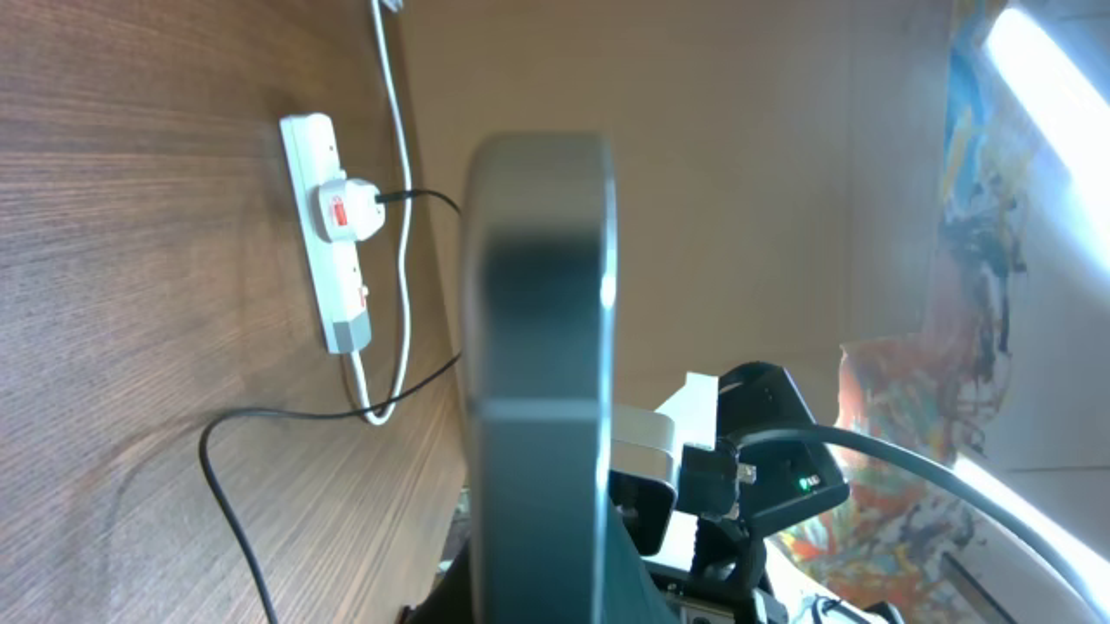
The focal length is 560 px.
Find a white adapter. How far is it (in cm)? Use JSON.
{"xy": [340, 210], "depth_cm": 44.1}
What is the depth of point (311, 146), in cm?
44.8
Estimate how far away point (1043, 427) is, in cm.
253.6
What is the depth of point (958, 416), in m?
2.573
